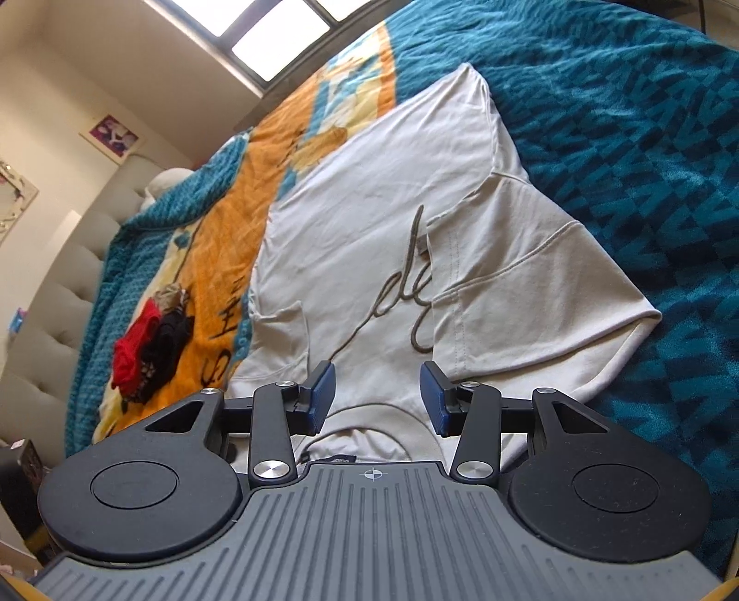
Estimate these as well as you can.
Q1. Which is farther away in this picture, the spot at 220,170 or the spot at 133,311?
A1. Of the spot at 220,170 and the spot at 133,311, the camera is farther from the spot at 220,170.

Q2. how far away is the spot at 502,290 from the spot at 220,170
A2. The 3D distance between the spot at 220,170 and the spot at 502,290 comes to 1.461 meters.

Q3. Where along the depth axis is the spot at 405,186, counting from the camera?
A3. The image puts the spot at 405,186 at a depth of 0.377 meters.

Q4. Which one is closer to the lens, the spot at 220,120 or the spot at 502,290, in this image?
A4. Of the spot at 220,120 and the spot at 502,290, the one in front from the camera's view is the spot at 502,290.

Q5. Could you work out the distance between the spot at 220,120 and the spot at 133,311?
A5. In the real scene, the spot at 220,120 and the spot at 133,311 are separated by 1.620 meters, point to point.

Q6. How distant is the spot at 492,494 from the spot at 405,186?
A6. distance from the spot at 405,186 to the spot at 492,494 is roughly 0.362 meters

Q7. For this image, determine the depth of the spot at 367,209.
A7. From the viewpoint of this photo, the spot at 367,209 is 0.406 meters away.

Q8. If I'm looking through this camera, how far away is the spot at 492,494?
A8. The camera sees the spot at 492,494 at a depth of 0.050 meters.

